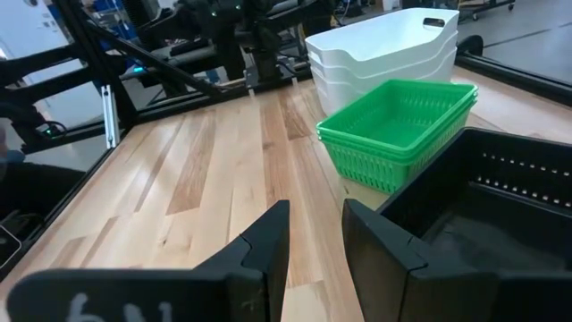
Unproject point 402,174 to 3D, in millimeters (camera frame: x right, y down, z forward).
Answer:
(106, 11, 269)

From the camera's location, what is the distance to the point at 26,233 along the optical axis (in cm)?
39.5

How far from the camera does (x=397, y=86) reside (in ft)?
1.28

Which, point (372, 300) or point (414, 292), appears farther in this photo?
point (372, 300)

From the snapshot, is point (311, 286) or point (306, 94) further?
point (306, 94)

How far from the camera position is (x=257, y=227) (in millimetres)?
79

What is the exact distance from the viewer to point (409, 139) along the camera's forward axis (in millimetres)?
377

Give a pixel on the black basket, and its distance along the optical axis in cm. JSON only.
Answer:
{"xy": [483, 206], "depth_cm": 26.7}

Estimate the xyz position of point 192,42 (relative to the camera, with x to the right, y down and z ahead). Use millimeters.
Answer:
(-369, -459, 1099)

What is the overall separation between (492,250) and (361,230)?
0.689ft

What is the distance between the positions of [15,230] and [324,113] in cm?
49.3

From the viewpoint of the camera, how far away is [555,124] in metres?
0.35

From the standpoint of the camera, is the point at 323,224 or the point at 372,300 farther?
the point at 323,224

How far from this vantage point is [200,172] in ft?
1.49

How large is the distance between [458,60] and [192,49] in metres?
0.91

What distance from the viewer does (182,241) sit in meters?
0.33

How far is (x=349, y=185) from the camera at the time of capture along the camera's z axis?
0.34 metres

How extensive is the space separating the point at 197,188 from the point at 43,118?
62.3 centimetres
